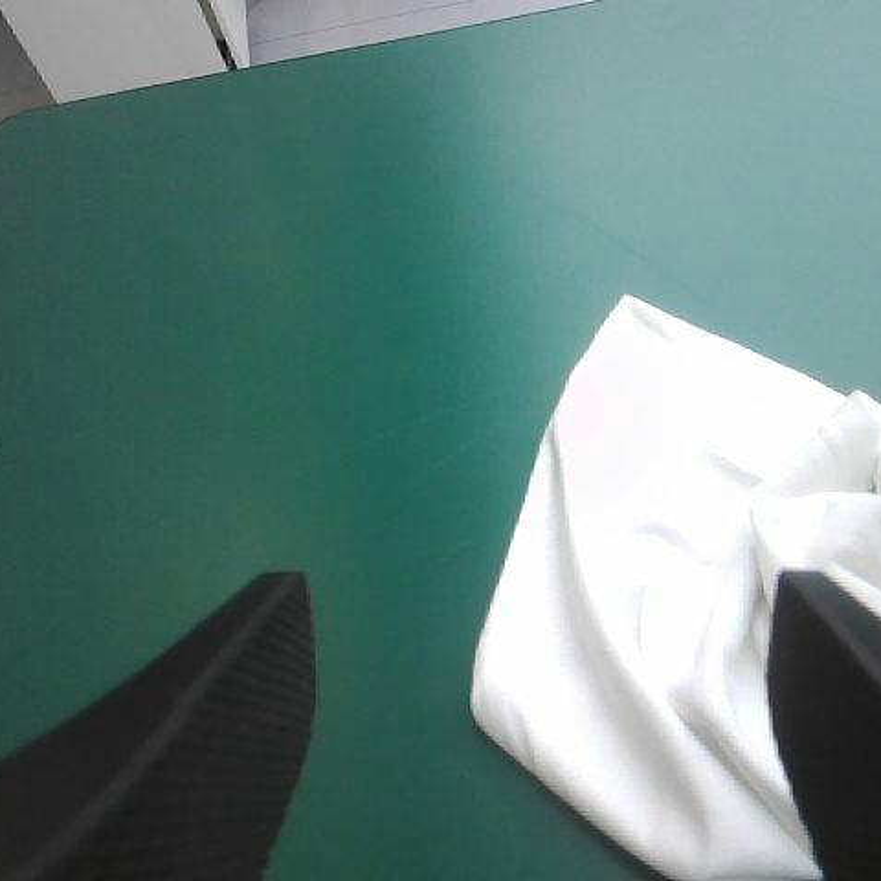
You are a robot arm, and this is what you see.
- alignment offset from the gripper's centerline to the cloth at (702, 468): right: 2.7 inches and down: 3.4 inches
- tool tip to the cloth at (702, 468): 10.2 inches
